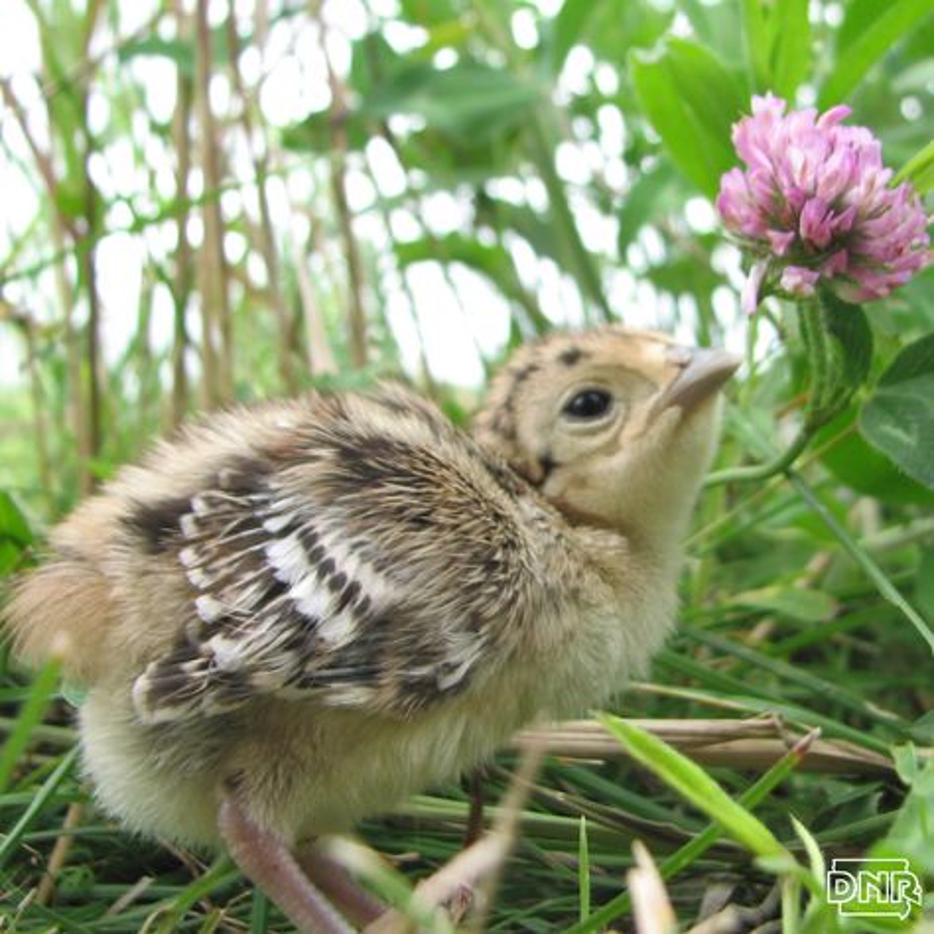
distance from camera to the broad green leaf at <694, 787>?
approx. 21.0 centimetres
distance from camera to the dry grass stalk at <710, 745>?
approx. 26.1 centimetres
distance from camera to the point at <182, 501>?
approx. 24.9 centimetres
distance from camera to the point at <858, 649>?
approx. 32.9 centimetres
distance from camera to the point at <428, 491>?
approx. 24.8 centimetres
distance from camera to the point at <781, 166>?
approx. 23.8 centimetres
